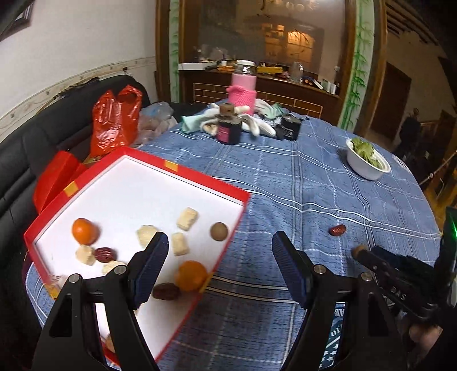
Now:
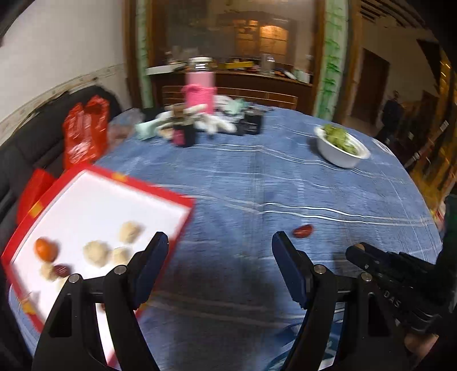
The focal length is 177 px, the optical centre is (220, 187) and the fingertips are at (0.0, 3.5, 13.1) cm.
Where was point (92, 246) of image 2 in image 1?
[145, 231]
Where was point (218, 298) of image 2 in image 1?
[270, 283]
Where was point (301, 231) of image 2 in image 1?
[336, 230]
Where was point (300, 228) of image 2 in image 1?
[335, 227]
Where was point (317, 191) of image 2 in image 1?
[347, 197]
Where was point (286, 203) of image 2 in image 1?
[323, 205]
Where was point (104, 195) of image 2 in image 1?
[151, 181]
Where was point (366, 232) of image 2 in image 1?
[384, 237]
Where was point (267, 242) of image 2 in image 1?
[310, 236]
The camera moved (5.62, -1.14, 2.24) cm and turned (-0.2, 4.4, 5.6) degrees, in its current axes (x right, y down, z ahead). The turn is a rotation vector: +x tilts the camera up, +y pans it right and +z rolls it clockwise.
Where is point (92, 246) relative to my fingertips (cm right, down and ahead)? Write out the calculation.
In image 1: (145, 231)
Lens distortion: too large to triangulate
Estimated depth ≈ 15.7 cm
Right of the camera ≈ -14.8 cm
Down from the camera ≈ 6.9 cm
From the fingertips = (right, down, depth) - fingertips = (-14.8, 6.9, 15.7) - (0.0, 3.5, 13.1) = (-14.8, 3.4, 2.6) cm
Between the fingers? no
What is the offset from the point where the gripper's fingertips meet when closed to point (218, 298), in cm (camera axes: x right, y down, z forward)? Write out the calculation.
In image 1: (270, 283)
Lens distortion: too large to triangulate
Estimated depth ≈ 15.5 cm
Right of the camera ≈ -0.2 cm
Down from the camera ≈ 11.5 cm
From the fingertips = (right, down, depth) - fingertips = (-0.2, 11.5, 15.5) - (0.0, 3.5, 13.1) = (-0.2, 8.0, 2.4) cm
Between the fingers? no
